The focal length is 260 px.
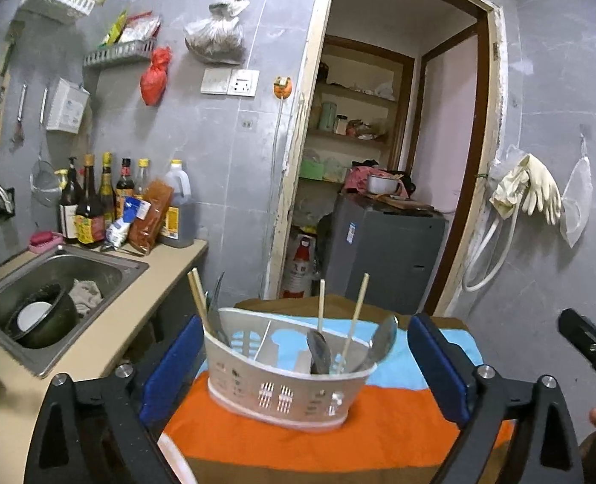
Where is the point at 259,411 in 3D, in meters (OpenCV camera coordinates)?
(-0.048, 0.207, 0.270)

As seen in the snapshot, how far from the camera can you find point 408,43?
1.590 metres

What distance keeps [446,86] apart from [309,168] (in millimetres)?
1170

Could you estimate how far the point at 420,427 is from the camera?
0.917ft

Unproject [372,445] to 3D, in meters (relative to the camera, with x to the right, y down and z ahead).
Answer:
(0.094, 0.263, 0.252)

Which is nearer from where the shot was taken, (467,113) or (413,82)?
(467,113)

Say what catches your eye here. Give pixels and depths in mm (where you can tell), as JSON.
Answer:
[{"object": "striped cloth", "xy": [302, 437], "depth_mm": 262}, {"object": "white utensil basket", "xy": [289, 386], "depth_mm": 238}, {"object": "sink", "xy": [67, 279]}]

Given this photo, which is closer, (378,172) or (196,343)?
(196,343)

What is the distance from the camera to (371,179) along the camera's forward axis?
4.861 ft

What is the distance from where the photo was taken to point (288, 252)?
6.702ft

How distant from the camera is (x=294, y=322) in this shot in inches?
11.87

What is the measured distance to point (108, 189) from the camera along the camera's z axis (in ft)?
2.167

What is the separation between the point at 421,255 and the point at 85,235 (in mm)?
1468

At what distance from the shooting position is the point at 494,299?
799 millimetres

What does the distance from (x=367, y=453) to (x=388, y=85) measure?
231.8 centimetres

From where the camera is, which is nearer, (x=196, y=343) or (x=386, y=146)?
(x=196, y=343)

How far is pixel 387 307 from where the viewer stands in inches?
54.43

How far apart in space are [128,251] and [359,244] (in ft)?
3.201
